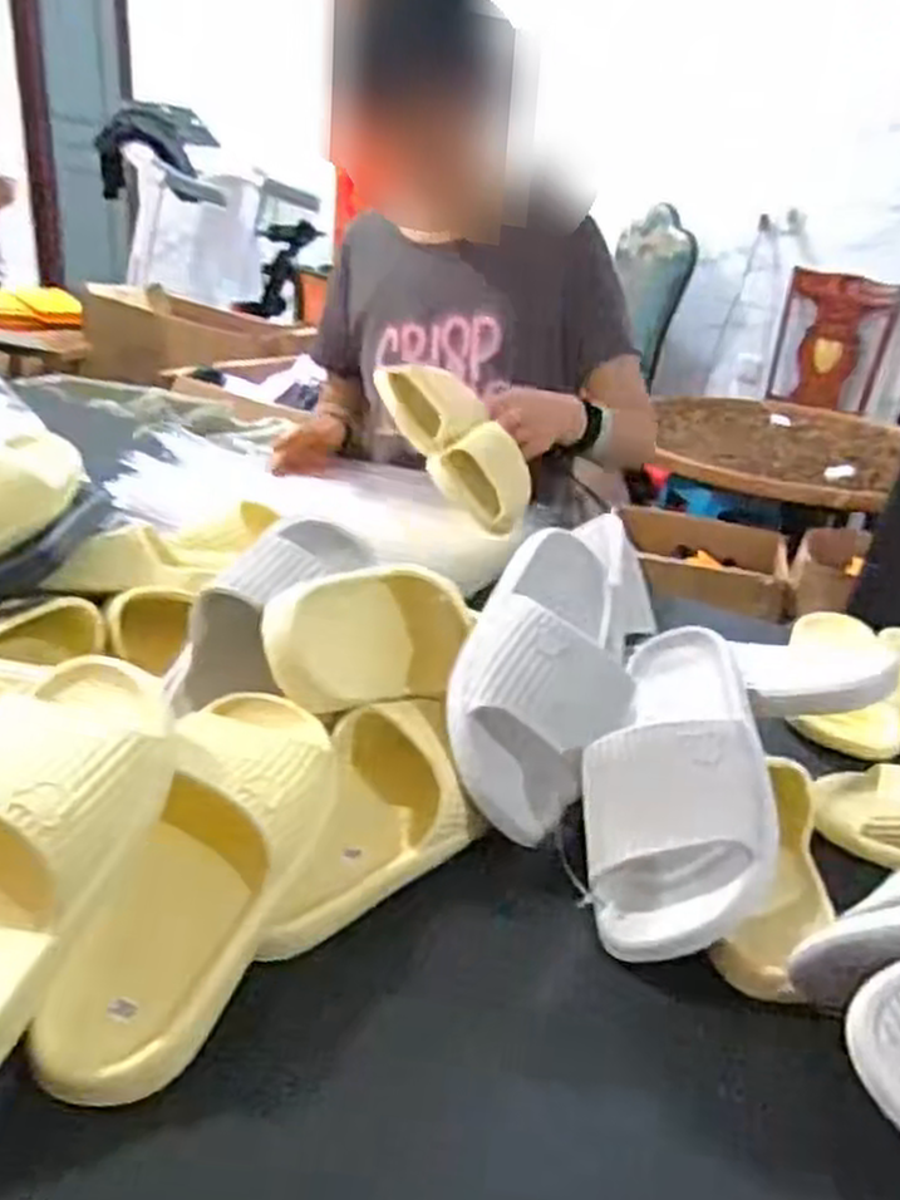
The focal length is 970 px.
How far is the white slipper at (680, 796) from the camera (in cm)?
62.5
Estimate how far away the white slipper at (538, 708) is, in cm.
66.7
